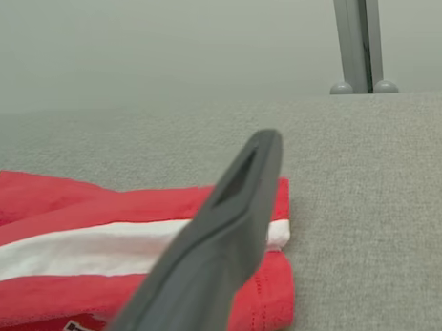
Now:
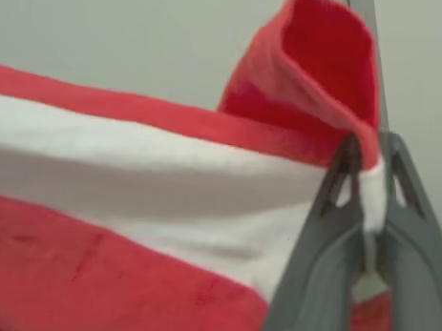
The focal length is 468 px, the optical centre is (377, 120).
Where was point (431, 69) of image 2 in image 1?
out of view
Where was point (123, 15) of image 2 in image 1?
out of view
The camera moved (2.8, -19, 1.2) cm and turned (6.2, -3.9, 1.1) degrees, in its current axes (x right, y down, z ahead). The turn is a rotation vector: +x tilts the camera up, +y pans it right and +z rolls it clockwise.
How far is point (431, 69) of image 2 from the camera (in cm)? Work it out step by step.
Match in image 1: out of view, so can't triangulate
Depth ≈ 60.0 cm
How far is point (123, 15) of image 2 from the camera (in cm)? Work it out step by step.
Match in image 1: out of view, so can't triangulate
Depth ≈ 65.3 cm
